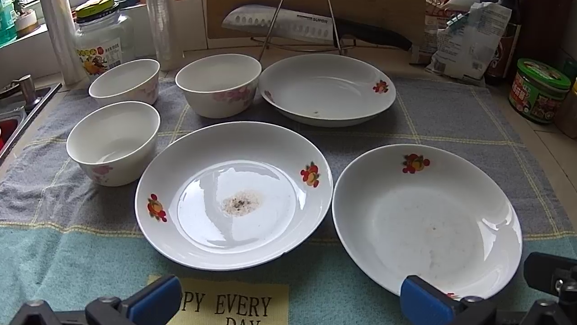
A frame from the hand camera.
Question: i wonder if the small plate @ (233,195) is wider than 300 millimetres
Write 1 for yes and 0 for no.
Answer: 0

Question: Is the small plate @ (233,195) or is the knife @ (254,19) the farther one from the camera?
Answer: the knife

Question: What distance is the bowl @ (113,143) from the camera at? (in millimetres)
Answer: 360 millimetres

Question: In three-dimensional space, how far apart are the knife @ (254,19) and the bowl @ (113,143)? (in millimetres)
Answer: 284 millimetres

